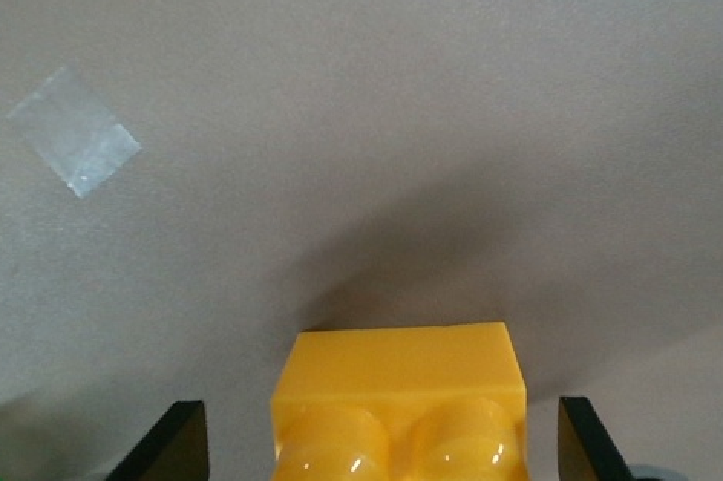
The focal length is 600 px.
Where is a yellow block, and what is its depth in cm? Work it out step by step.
Position in the image: (395, 415)
Edge pixels: (277, 440), (525, 430)
Apparent size = sqrt((525 - 277)^2 + (440 - 430)^2) = 248 px
Physical size ≈ 6.0 cm
Depth = focal length * physical size / apparent size = 600 * 6.0 / 248 = 14.5 cm
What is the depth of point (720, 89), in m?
0.167
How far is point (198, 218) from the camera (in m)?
0.170
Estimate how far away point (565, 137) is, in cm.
16.9
